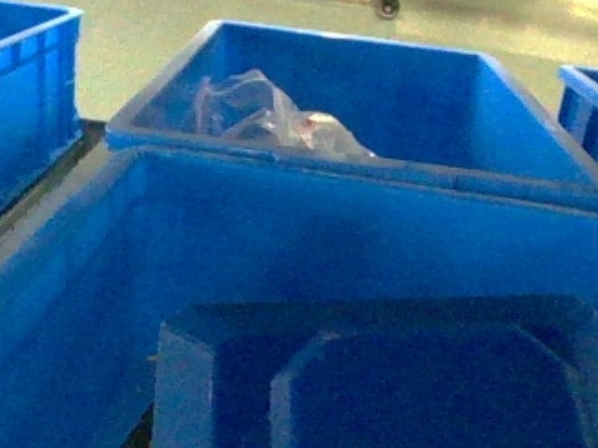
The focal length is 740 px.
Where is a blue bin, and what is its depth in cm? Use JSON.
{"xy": [462, 128], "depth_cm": 88.9}
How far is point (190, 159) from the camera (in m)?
0.47
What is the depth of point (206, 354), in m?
0.07
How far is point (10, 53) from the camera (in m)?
0.70
